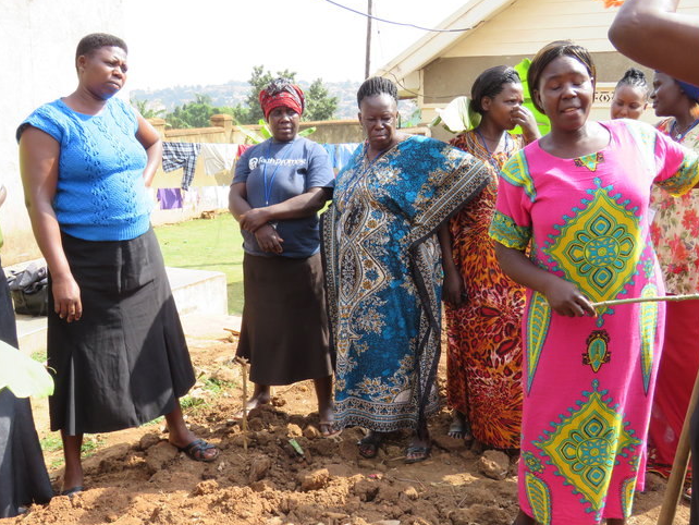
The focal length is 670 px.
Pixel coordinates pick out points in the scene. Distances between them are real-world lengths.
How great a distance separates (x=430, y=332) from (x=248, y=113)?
141 ft

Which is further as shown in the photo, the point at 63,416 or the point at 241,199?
the point at 241,199

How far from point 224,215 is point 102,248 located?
14058 mm

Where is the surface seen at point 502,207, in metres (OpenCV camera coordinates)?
(0.56, -0.20, 2.43)

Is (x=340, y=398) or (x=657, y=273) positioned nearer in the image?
(x=657, y=273)

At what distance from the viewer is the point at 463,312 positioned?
361cm

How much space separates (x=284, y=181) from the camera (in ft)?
12.7

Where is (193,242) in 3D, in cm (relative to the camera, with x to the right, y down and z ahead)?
(-296, -38, 1273)

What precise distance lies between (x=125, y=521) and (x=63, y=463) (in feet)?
3.31

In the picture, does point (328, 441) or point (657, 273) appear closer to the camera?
point (657, 273)

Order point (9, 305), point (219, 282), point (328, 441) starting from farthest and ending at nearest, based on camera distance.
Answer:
point (219, 282), point (328, 441), point (9, 305)

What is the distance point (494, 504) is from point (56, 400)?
2.14 meters

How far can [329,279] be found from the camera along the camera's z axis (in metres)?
3.89

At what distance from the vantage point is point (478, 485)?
3287 millimetres

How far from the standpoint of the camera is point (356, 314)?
359 centimetres

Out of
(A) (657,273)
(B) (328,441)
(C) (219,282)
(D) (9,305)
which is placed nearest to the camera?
(A) (657,273)

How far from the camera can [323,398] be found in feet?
13.4

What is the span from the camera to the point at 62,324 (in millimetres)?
3234

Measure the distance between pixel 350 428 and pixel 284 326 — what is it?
72 cm

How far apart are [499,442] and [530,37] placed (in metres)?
8.22

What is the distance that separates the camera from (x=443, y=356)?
524cm

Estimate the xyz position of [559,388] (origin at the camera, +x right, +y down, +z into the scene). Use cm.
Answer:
(75, 45, 238)

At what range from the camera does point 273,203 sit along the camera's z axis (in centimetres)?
389
